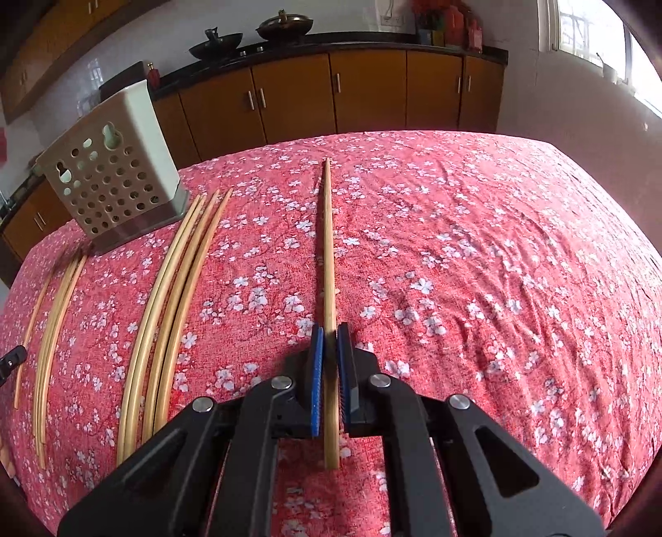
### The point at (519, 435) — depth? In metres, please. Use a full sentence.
The point at (519, 435) sits 0.080 metres from the camera.

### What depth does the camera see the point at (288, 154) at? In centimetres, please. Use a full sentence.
The depth of the point at (288, 154) is 28.5 centimetres.

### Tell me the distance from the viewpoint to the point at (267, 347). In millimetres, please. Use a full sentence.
In this image, the depth of the point at (267, 347) is roughly 131 millimetres.

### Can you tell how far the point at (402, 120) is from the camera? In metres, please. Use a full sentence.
Relative to the camera, the point at (402, 120) sits at a depth of 1.262 metres.

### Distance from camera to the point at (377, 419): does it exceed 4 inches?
no

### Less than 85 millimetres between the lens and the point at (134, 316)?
no

